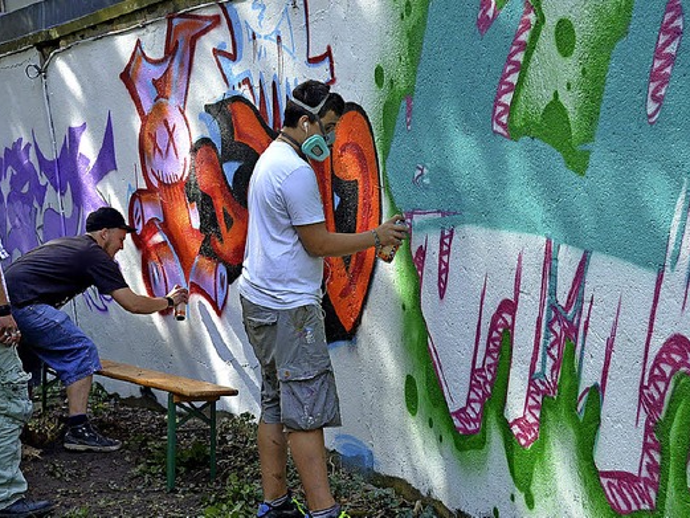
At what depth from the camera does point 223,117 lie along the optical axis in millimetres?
6356

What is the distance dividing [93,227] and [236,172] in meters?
0.96

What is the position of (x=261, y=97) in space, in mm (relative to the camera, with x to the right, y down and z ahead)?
(-475, -919, 5965)

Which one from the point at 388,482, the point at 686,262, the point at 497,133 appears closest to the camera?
the point at 686,262

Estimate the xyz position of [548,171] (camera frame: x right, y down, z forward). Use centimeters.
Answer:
(77, -33, 399)

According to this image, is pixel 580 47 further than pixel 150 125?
No

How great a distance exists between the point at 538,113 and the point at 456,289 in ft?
3.03

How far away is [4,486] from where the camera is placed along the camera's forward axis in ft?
17.0

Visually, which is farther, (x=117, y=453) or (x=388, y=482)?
(x=117, y=453)

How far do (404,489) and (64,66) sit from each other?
15.3 ft

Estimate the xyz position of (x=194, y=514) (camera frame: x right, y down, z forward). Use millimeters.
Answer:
(-762, 1289, 5281)

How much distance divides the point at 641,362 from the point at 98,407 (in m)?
4.82

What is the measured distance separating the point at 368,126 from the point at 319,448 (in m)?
1.58

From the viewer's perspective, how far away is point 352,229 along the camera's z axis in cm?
525

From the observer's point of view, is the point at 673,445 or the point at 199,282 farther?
the point at 199,282

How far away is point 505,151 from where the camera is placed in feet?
13.8

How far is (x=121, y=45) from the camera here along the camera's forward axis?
7.34 meters

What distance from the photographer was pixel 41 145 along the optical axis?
339 inches

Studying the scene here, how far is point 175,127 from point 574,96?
11.8 ft

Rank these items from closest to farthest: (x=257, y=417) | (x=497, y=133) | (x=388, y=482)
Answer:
(x=497, y=133)
(x=388, y=482)
(x=257, y=417)

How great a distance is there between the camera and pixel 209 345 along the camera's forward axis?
679 centimetres

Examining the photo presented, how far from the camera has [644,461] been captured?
3630 mm

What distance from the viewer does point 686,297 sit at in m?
3.43
